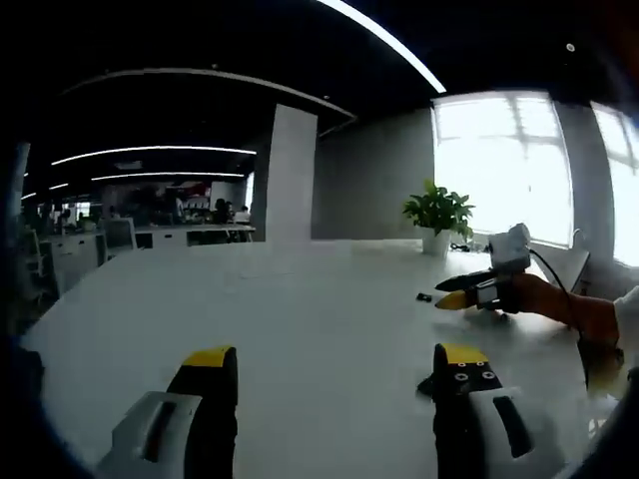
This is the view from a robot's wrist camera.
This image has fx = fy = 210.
Estimate how far from the lens point (x=460, y=197) is. (Unit: m) Roughly is fine. Leave out the unit.

0.8

Estimate how far from the lens point (x=324, y=218) is. (Unit: m) Roughly is fine. Leave out the unit.

3.8

Estimate how far from the lens the white pillar @ (x=292, y=172) is. (Unit: m) Roughly is fine. Leave out the unit.

2.9

Estimate how far from the lens the potted plant @ (x=437, y=218) is. (Unit: m) Roughly is fine. Leave out the unit.

0.9

Estimate how far from the lens point (x=366, y=163) is. (Unit: m) Roughly is fine. Leave out the unit.

3.0

Estimate how far from the lens point (x=443, y=137) is. (Unit: m) Roughly is fine. Leave out the unit.

2.1

The white pillar @ (x=292, y=172) and the wide white table @ (x=300, y=319): distance (m)? Roughly is fine. Leave out the unit.

3.0

Which sits closer to the camera, point (x=356, y=202) or the wide white table @ (x=300, y=319), in this frame?

wide white table @ (x=300, y=319)

